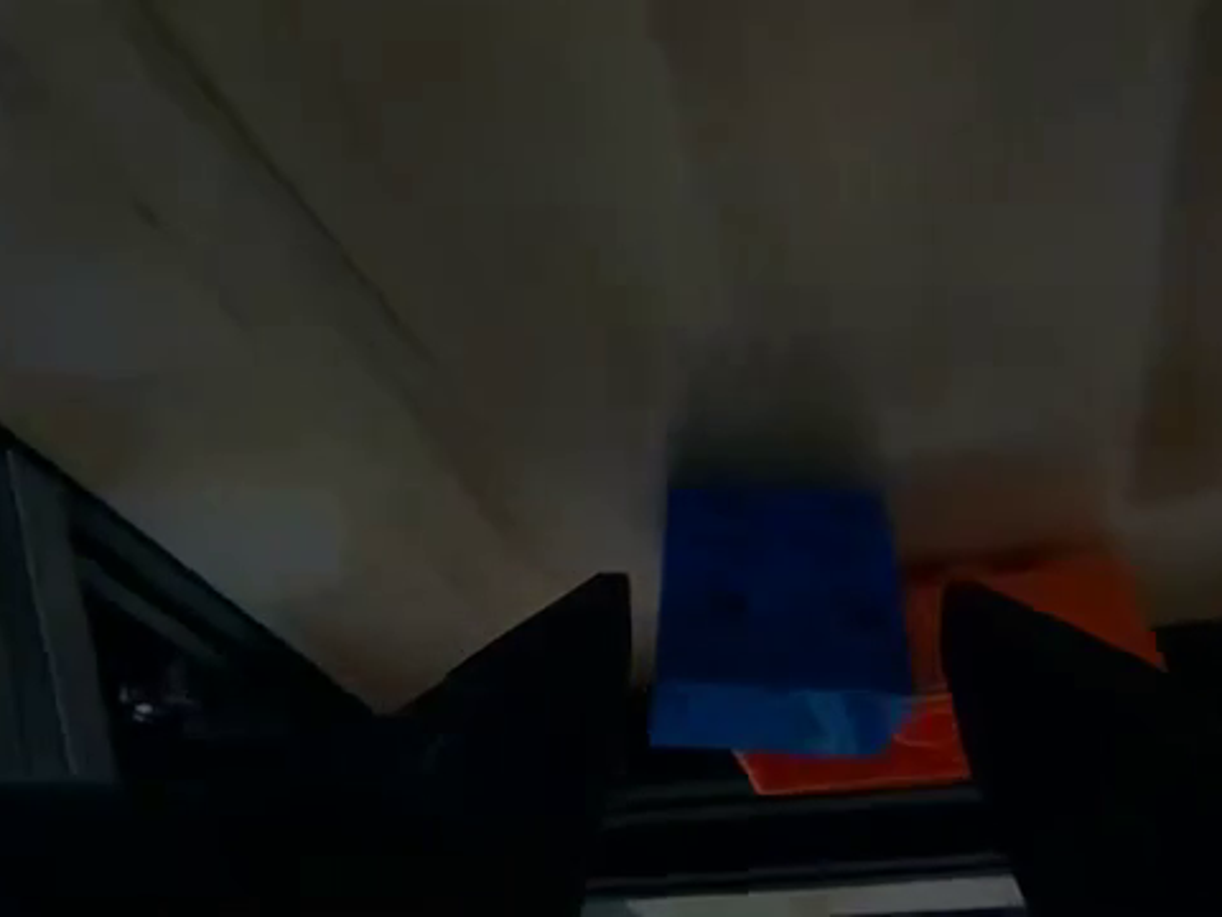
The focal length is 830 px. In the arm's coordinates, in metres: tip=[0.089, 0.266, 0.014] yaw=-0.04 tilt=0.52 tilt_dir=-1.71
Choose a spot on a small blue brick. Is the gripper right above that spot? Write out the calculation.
Small blue brick: at (785, 658)
Going straight down, the gripper lands at: (796, 604)
Gap right in the picture ≈ -0.001 m
Gap up in the picture ≈ 0.001 m
Picture right, in the arm's axes = (cos(yaw), sin(yaw)) = (cos(-0.04), sin(-0.04)) = (0.999, -0.040)
Picture up, in the arm's axes = (-sin(yaw), cos(yaw)) = (0.040, 0.999)
Move = gap right × picture right + gap up × picture up = -0.001 × (0.999, -0.040) + 0.001 × (0.040, 0.999) = (-0.001, 0.001) m
Target = tip + move = (0.089, 0.266) + (-0.001, 0.001) = (0.088, 0.267) m
Distance to move = √((-0.001)² + 0.001²) = 0.001 m
Lined up (within 0.02 m)? 0.001 < 0.02, so yes
